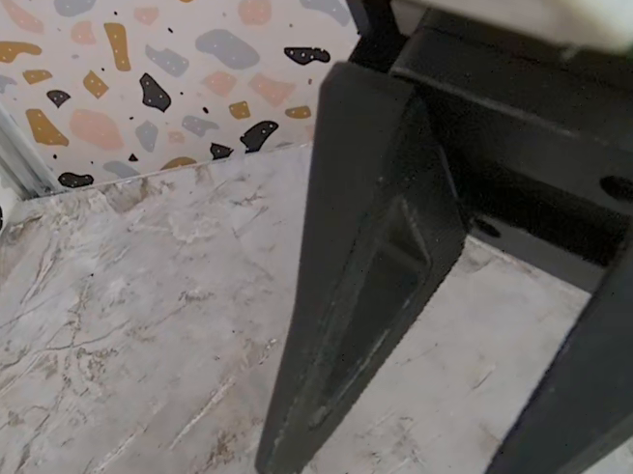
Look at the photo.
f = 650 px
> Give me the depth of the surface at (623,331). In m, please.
Approx. 0.102 metres.
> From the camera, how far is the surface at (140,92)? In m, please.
Approx. 0.695 metres.
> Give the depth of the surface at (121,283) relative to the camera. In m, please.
Approx. 0.581 metres.
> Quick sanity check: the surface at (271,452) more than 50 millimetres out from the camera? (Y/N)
Y.
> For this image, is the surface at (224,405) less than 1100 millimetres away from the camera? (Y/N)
Y.
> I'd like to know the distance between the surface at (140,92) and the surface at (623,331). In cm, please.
Approx. 65.7 centimetres.
